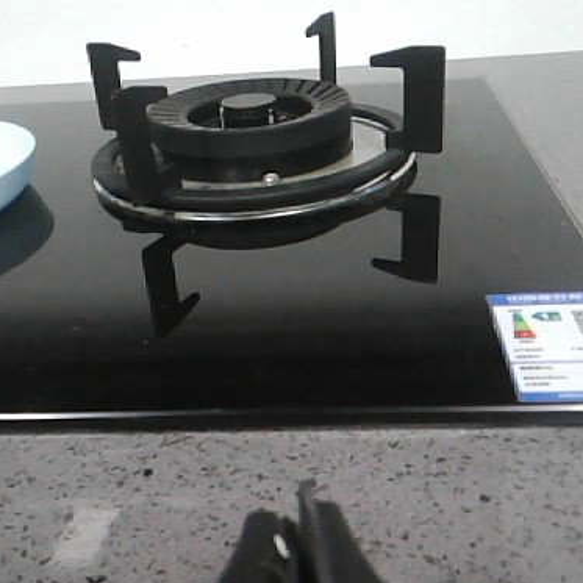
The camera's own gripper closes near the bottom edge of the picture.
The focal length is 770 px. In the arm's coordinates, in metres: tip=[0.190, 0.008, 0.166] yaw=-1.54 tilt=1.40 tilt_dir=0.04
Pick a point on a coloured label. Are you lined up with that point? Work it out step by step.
Coloured label: at (580, 347)
Spot straight below the gripper: below the picture
Offset right in the picture ~ 0.087 m
Offset up in the picture ~ 0.129 m
Picture right, in the arm's axes = (cos(yaw), sin(yaw)) = (cos(-1.54), sin(-1.54)) = (0.031, -1.000)
Picture up, in the arm's axes = (-sin(yaw), cos(yaw)) = (1.000, 0.031)
Move = offset right * picture right + offset up * picture up = 0.087 * (0.031, -1.000) + 0.129 * (1.000, 0.031) = (0.132, -0.083) m
Goal = tip + move = (0.190, 0.008) + (0.132, -0.083) = (0.322, -0.075) m
Length of the move = sqrt(0.132**2 + (-0.083)**2) = 0.156 m
Lined up (within 0.02 m)? 0.156 >= 0.02, so no
